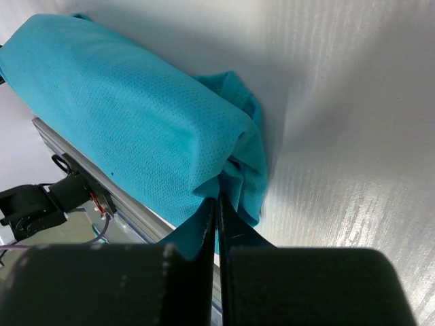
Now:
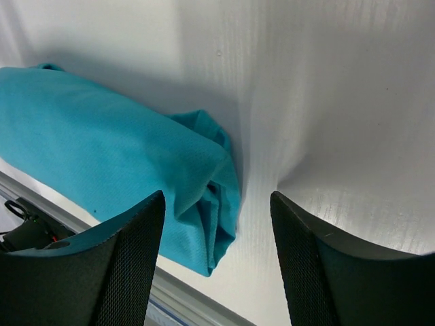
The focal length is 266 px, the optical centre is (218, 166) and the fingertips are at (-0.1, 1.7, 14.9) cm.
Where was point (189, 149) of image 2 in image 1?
[206, 112]
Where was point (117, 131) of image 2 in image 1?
[129, 86]
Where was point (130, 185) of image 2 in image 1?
[147, 148]
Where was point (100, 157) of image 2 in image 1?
[115, 114]
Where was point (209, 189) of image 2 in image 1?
[232, 165]
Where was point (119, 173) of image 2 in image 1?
[136, 134]
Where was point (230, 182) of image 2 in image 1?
[256, 160]
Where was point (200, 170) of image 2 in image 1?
[218, 140]
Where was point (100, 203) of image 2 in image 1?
[117, 165]
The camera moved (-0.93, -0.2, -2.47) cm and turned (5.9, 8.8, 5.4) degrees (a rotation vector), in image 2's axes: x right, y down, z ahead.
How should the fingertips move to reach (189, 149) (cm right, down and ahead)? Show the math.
In image 1: (206, 112)
Lens distortion: small
Without the rotation = (206, 112) rotated by (-5.9, -8.8, -5.4) degrees = (161, 143)
Parallax in x = 161 - 189 = -28 px
Pixels from centre = 161 - 218 = -57 px
Depth = (focal length · move right - pixels from centre · move ahead) / parallax = (266 · (-0.93) - (-57) · (-2.47)) / (-28) = (-247.38 - 140.79) / (-28) = -388.17 / (-28) = 13.9 cm
Right of the camera = (x - centre x) · depth / focal length = (189 - 218) · 13.9 / 266 = -1.5 cm
Down from the camera = (y - centre y) · depth / focal length = (149 - 166) · 13.9 / 266 = -0.9 cm
From the fingertips = (right, down, depth) - fingertips = (-1.5, -0.9, 13.9) - (-0.1, 1.7, 14.9) = (-1.4, -2.6, -1.0) cm
Would closing now pinch that exact spot? no
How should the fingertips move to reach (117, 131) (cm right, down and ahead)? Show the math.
In image 1: (129, 86)
Lens distortion: small
Without the rotation = (129, 86) rotated by (-5.9, -8.8, -5.4) degrees = (77, 122)
Parallax in x = 77 - 117 = -40 px
Pixels from centre = 77 - 218 = -141 px
Depth = (focal length · move right - pixels from centre · move ahead) / parallax = (266 · (-0.93) - (-141) · (-2.47)) / (-40) = (-247.38 - 348.27) / (-40) = -595.65 / (-40) = 14.9 cm
Right of the camera = (x - centre x) · depth / focal length = (117 - 218) · 14.9 / 266 = -5.7 cm
Down from the camera = (y - centre y) · depth / focal length = (131 - 166) · 14.9 / 266 = -2.0 cm
From the fingertips = (right, down, depth) - fingertips = (-5.7, -2.0, 14.9) - (-0.1, 1.7, 14.9) = (-5.6, -3.7, 0.0) cm
Would closing now pinch that exact spot? no
